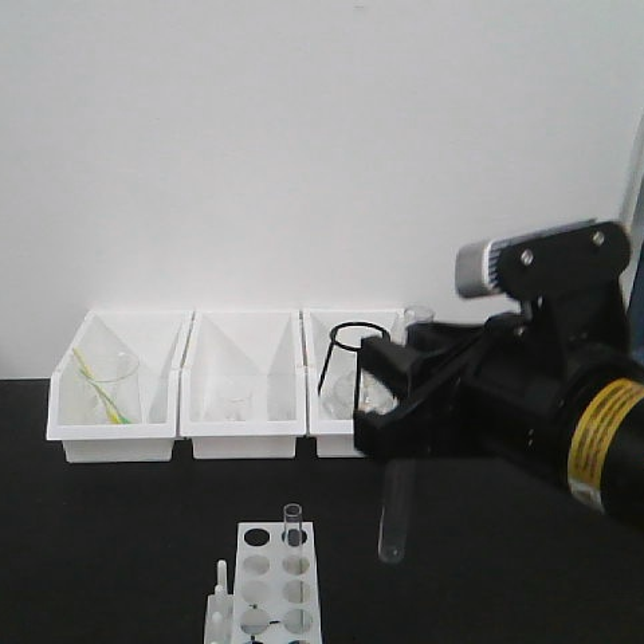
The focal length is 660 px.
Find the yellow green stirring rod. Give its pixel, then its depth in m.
(117, 416), 0.900 m
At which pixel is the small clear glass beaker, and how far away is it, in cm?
(234, 409), 92.3 cm
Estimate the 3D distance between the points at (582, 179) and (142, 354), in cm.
68.4
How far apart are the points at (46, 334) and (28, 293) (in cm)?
6.8
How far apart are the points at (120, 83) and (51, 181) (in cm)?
16.6
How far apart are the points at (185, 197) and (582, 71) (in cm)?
55.3
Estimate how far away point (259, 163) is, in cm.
90.0
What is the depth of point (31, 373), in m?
1.025
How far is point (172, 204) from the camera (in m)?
0.918
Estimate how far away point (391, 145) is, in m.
0.894
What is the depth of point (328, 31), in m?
0.835
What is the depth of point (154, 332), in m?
0.981
